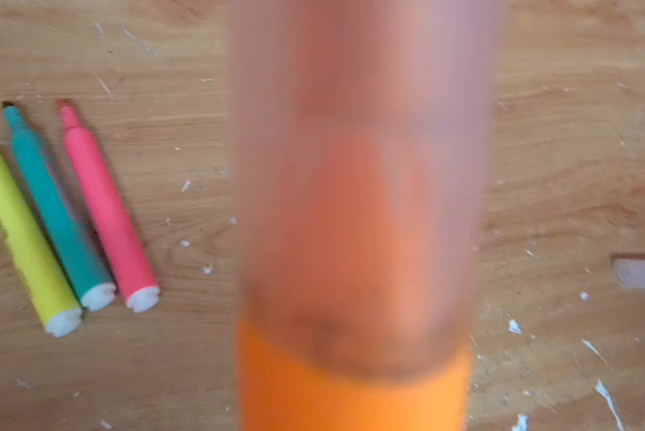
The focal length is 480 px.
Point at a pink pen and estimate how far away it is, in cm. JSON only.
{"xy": [120, 241], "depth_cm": 23.0}
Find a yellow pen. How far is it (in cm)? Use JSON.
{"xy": [54, 299], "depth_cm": 21.2}
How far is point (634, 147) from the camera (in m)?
0.336
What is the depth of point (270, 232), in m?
0.063
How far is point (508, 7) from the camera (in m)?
0.386
